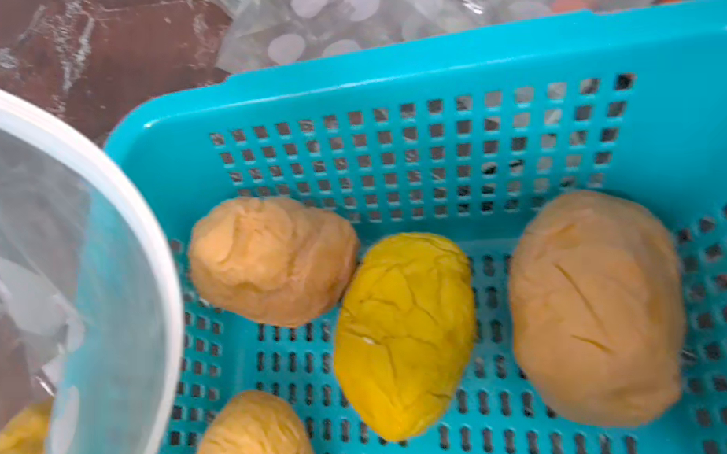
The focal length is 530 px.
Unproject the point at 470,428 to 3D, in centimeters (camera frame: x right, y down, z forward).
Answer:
(4.4, 8.6, 27.1)

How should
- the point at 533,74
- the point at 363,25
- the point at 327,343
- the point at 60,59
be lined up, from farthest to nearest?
the point at 60,59 > the point at 363,25 > the point at 327,343 > the point at 533,74

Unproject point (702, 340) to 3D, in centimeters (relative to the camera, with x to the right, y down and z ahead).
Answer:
(12.2, 4.0, 24.9)

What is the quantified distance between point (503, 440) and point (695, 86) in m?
0.152

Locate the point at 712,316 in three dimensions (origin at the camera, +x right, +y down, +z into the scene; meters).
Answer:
(0.124, 0.031, 0.245)

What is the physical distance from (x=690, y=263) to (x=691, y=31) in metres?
0.092

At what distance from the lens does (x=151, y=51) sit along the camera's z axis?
1.234 ft

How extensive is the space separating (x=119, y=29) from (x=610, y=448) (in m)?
0.396

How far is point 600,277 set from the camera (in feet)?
0.759

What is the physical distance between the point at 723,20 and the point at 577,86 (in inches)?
1.64

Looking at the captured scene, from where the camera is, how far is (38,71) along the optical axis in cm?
38.8

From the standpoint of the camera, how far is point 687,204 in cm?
25.3

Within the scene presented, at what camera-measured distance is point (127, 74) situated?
37.3 centimetres

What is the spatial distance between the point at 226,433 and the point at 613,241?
0.171m

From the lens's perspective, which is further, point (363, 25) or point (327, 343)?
point (363, 25)

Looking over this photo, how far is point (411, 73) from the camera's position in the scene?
0.217 m

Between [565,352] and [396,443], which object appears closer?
[565,352]

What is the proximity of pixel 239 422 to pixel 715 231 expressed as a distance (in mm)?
196

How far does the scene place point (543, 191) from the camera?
275 millimetres

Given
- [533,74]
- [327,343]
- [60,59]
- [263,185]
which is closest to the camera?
[533,74]

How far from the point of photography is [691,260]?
25.8cm

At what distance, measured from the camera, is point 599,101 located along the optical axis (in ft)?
0.766
